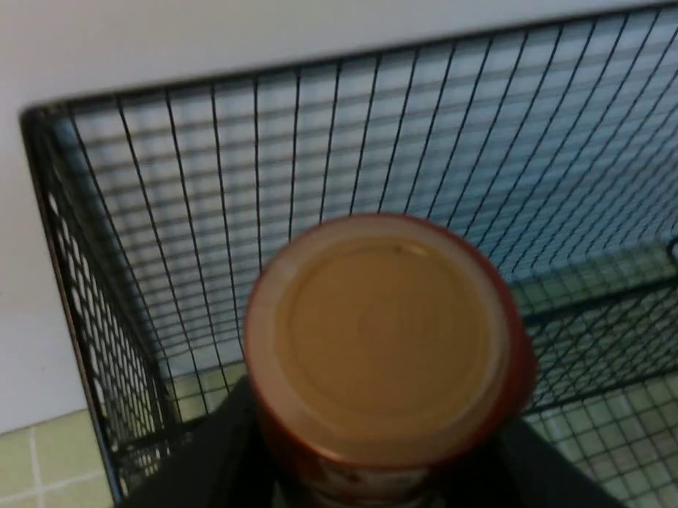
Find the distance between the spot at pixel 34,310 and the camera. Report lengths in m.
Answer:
about 0.270 metres
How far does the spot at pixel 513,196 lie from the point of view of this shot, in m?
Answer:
about 0.324 metres
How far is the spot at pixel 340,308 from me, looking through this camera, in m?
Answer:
about 0.068 metres
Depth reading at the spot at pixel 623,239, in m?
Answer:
about 0.424 metres
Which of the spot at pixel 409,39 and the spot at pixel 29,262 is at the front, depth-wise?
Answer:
the spot at pixel 409,39
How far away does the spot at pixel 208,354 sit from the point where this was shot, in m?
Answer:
about 0.370 metres
